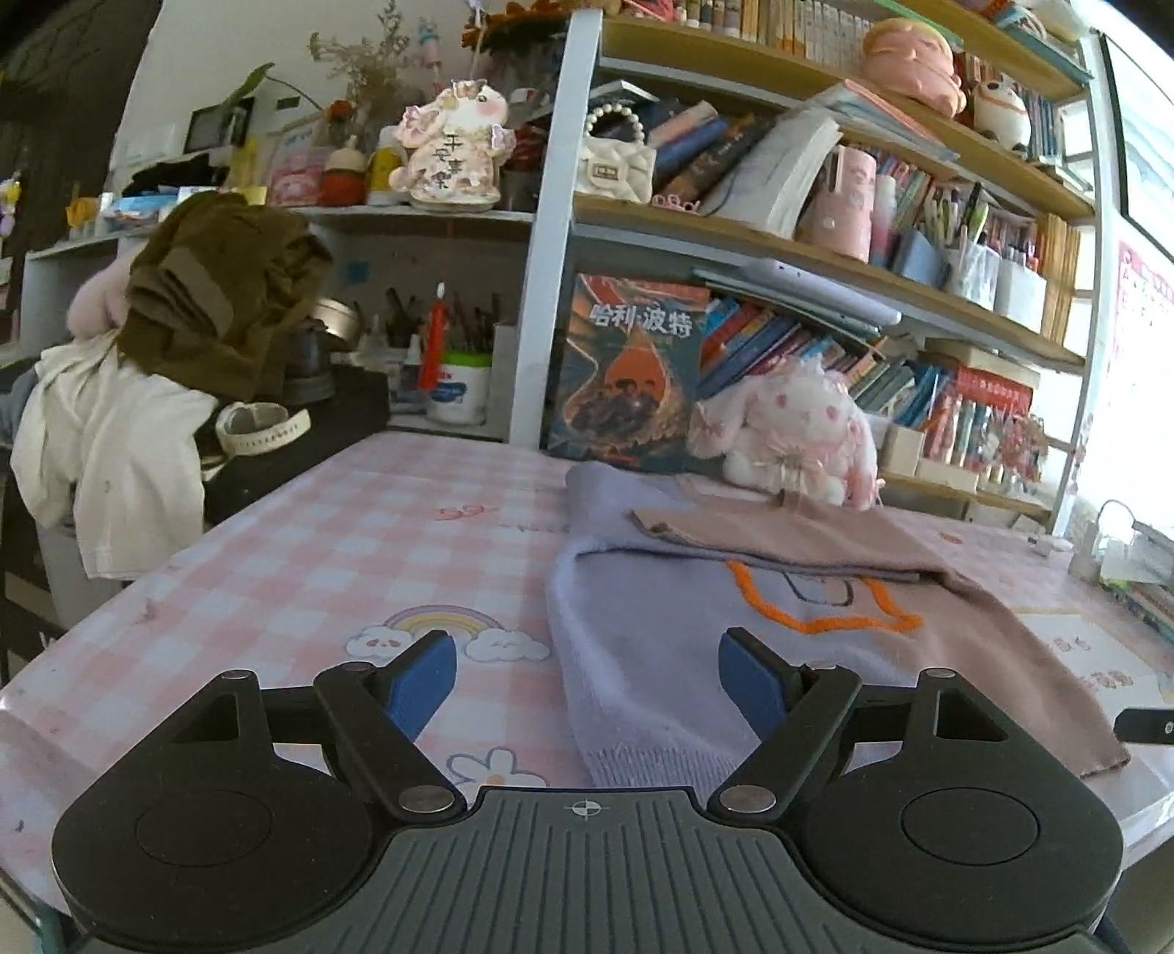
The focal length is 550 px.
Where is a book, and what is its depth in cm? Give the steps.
Location: (625, 392)
Opposite edges: (561, 362), (697, 382)
Span in the image = √((697 - 561)² + (382 - 362)²) = 137 px
Physical span ≈ 16.8 cm
Depth = focal length × physical span / span in the image = 550 × 16.8 / 137 = 67.4 cm
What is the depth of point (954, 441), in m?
0.76
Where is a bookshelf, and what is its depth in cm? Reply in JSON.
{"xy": [695, 57], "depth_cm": 60.0}
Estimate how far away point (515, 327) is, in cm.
71.8
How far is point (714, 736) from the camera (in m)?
0.23
